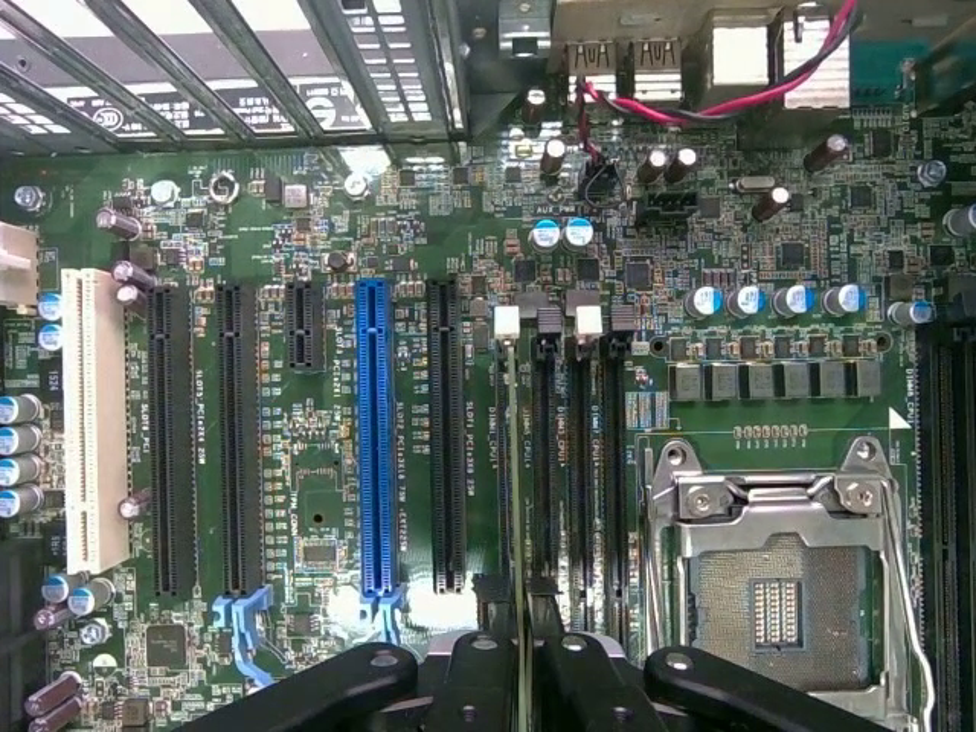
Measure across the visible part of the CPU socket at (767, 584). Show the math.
True size ≈ 7.5 cm
Edge pixels: (646, 586), (906, 582)
Size in the image = sqrt((906 - 646)^2 + (586 - 582)^2) = 260 px
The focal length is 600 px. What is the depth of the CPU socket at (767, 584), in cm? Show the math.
Distance = focal length * true size / size in the image = 600 * 7.5 / 260 = 17.3 cm
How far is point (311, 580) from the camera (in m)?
0.18
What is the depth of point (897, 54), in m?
0.17
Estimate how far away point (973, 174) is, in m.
0.18
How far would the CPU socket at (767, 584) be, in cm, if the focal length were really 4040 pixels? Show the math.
Distance = focal length * true size / size in the image = 4040 * 7.5 / 260 = 116.5 cm
